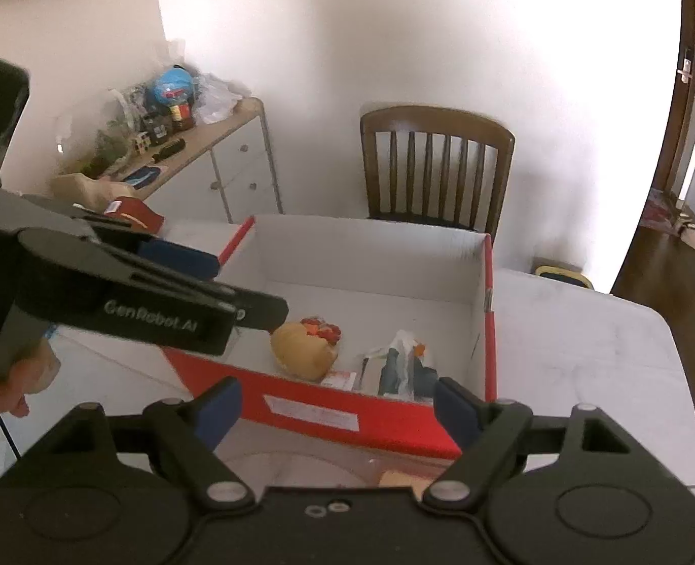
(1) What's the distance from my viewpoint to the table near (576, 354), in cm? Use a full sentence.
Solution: The table near (576, 354) has a depth from the camera of 37.5 cm.
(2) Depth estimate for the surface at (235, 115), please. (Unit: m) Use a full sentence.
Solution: In camera coordinates, the surface at (235, 115) has a depth of 1.085 m.
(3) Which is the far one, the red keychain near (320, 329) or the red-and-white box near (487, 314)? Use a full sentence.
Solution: Looking at the red keychain near (320, 329) and the red-and-white box near (487, 314), the one further back is the red keychain.
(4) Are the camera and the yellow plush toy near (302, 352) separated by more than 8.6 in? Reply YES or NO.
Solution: YES.
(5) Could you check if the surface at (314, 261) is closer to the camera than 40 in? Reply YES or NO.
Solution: YES.
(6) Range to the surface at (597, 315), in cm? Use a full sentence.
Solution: Seen from the camera, the surface at (597, 315) lies at a depth of 41.4 cm.
